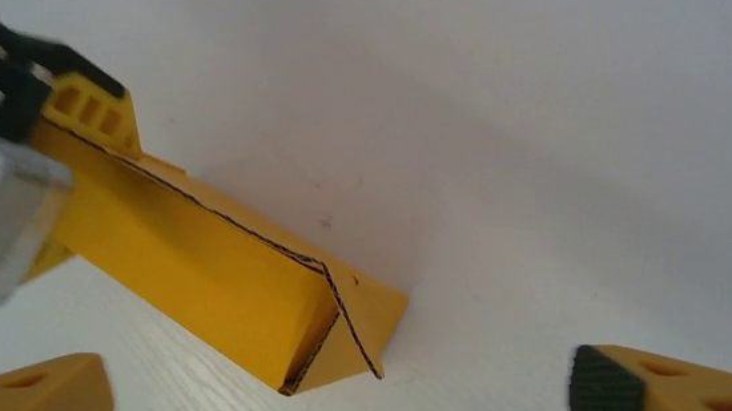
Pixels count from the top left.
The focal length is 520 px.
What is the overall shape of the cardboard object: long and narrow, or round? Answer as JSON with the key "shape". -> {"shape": "long and narrow"}
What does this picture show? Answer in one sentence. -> A long, open yellow-orange cardboard object is held by a black and yellow gripper near a plain pale surface, with orange finger-like parts at the bottom corners.
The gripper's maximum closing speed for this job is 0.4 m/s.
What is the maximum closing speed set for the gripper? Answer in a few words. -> 0.4 m/s
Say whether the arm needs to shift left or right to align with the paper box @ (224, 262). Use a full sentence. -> The paper box @ (224, 262) is positioned to the gripper's left.
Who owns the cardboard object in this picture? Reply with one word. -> Unknown
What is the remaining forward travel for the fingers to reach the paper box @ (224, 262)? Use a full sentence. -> Projected onto the approach axis, the distance from the fingertips to the paper box @ (224, 262) comes to 2.8 in.
